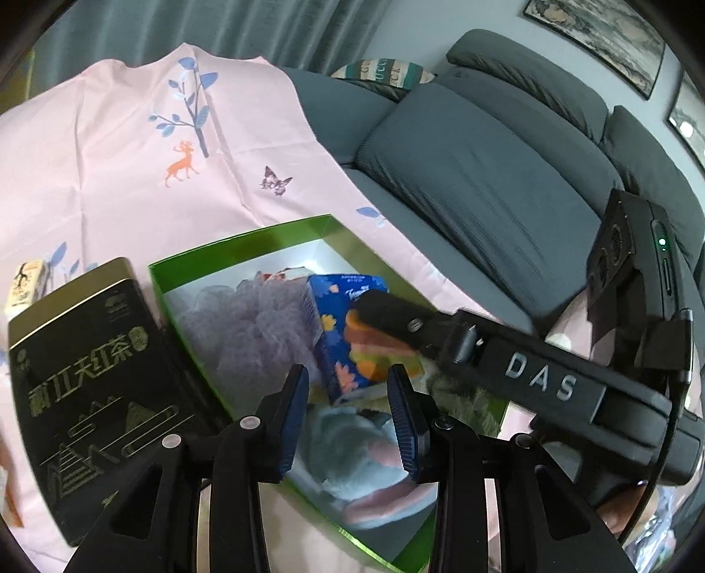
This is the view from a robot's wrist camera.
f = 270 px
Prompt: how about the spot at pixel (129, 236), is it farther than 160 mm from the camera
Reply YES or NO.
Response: YES

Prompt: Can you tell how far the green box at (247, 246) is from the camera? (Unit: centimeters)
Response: 23.2 cm

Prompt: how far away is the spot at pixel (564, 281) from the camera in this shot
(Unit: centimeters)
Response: 46.7 cm

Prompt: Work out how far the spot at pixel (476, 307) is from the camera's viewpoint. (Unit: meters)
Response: 0.428 m

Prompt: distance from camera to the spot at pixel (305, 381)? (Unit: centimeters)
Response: 10.9 cm

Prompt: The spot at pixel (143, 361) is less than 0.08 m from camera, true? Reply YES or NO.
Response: NO

